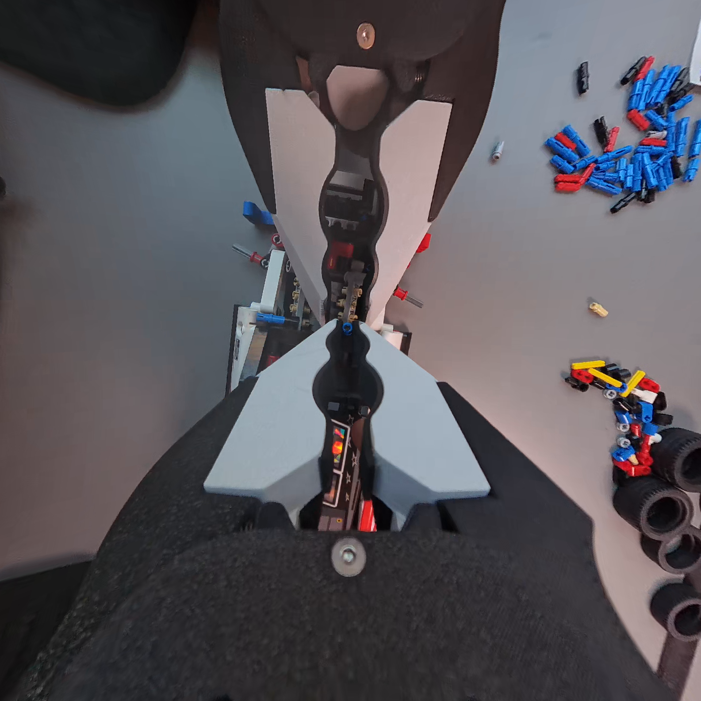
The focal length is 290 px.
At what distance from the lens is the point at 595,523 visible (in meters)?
0.245

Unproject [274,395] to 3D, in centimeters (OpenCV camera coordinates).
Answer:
(-2.3, 1.4, 8.8)

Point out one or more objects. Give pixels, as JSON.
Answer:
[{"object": "small blue pin", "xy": [347, 328]}]

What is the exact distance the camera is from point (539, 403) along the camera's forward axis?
0.752ft

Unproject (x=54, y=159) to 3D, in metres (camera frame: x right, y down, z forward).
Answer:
(-0.195, -0.126, 0.194)

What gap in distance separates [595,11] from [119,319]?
380 mm

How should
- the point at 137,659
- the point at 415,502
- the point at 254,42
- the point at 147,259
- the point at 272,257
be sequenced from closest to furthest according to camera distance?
the point at 137,659 < the point at 415,502 < the point at 254,42 < the point at 272,257 < the point at 147,259

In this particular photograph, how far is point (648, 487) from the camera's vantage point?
0.223 metres

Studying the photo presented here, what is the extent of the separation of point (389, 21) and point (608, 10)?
218mm

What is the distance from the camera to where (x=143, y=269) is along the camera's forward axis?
207 millimetres

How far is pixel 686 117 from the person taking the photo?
0.196 m

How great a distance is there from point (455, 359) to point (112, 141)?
0.914 ft

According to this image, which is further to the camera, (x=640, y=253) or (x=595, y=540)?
(x=595, y=540)

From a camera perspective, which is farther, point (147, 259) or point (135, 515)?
point (147, 259)

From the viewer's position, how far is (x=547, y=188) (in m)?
0.206

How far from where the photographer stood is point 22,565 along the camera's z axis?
0.771 ft

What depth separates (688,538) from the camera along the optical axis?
24.2 cm

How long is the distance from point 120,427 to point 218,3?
0.293 metres
